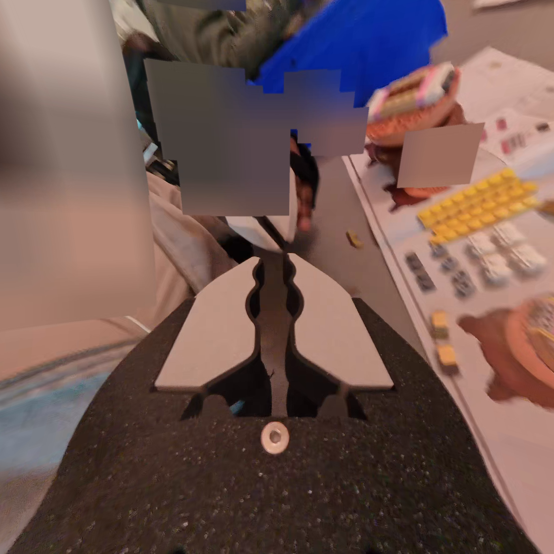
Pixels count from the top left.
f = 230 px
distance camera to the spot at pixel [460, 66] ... 0.270 m
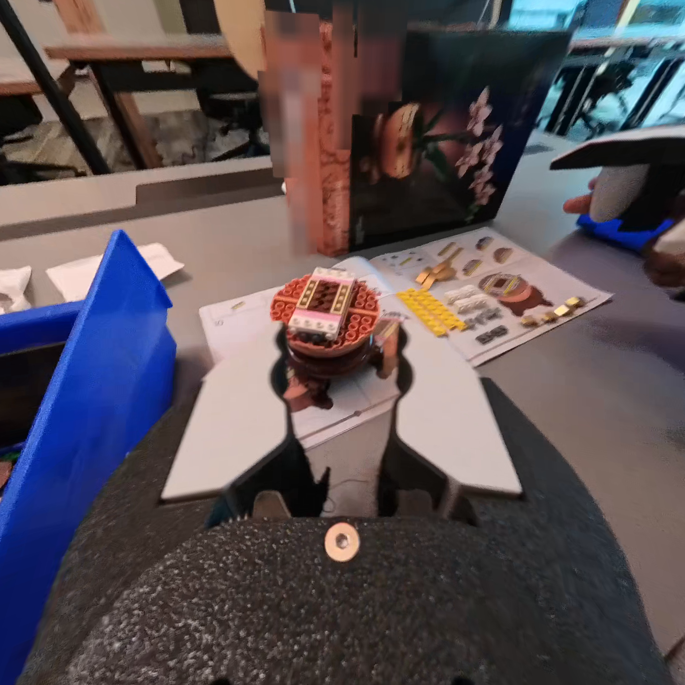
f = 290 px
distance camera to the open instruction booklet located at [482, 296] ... 0.289 m
